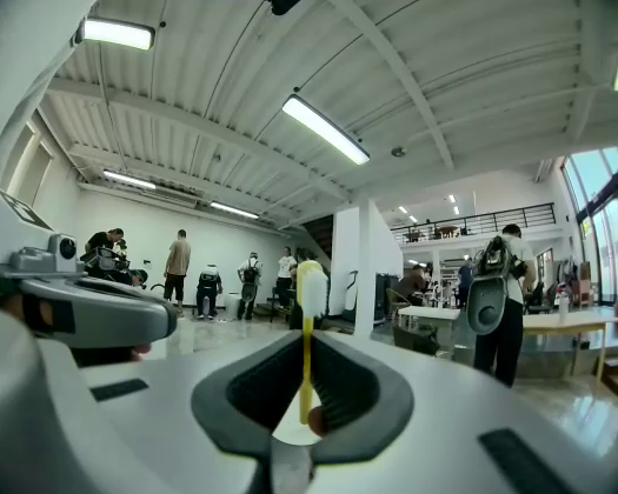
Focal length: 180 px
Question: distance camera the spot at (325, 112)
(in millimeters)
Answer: About 1355 mm from the camera.

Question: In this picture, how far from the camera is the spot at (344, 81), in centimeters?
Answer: About 106.1 cm from the camera.

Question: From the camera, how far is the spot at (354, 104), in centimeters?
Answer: It's about 124.9 cm away.

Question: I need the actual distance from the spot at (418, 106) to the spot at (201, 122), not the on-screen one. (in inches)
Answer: Roughly 82.4 in in a straight line.

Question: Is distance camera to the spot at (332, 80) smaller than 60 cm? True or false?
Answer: false

